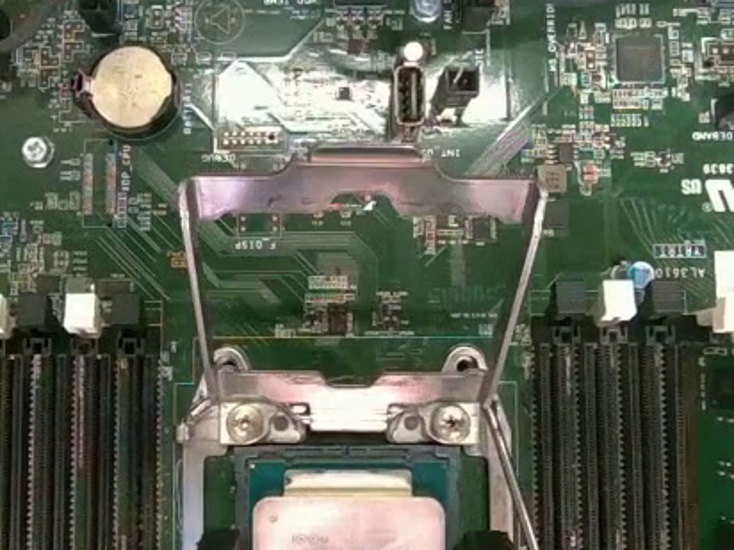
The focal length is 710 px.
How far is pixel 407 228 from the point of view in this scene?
0.170 meters

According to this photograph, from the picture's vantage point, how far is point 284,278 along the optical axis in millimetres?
167

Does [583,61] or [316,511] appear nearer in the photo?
[316,511]

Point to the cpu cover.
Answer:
[360,182]

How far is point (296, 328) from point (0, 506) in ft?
0.262

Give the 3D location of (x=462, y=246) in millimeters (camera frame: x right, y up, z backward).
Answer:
(22, 7, -170)

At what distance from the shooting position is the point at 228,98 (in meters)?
0.170

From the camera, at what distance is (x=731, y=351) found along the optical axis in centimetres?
15.3

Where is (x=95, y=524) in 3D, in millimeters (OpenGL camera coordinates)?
(-62, -57, -157)

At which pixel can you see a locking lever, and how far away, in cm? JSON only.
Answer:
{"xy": [505, 470], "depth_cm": 16.4}

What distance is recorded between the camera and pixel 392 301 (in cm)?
16.8

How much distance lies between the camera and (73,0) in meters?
0.169

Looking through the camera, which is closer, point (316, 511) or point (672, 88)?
point (316, 511)

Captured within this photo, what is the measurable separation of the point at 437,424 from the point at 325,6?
104mm

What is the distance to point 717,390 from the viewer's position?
15.6 centimetres

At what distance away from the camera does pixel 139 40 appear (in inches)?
6.68

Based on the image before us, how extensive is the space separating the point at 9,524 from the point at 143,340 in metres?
0.053

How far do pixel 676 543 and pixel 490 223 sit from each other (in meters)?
0.084

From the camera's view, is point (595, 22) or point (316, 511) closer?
point (316, 511)
